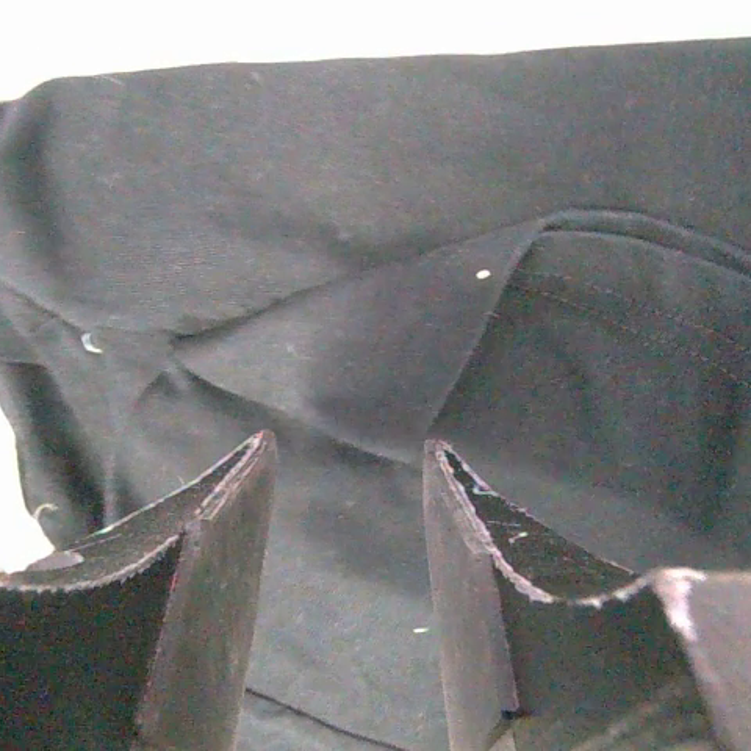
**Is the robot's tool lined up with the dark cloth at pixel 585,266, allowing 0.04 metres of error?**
No

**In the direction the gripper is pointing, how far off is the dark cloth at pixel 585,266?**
0.033 metres

